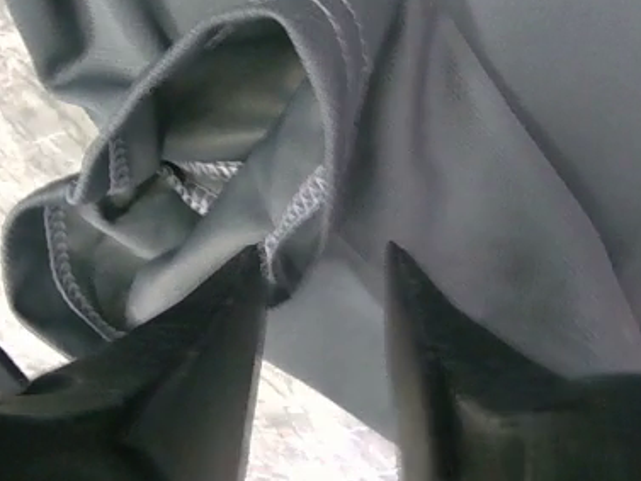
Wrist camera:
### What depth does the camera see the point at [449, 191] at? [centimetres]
15.9 cm

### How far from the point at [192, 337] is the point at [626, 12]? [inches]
4.3 in

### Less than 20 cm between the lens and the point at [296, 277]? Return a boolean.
true

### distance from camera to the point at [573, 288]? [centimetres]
15.8 cm

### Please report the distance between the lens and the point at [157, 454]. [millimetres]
76 mm

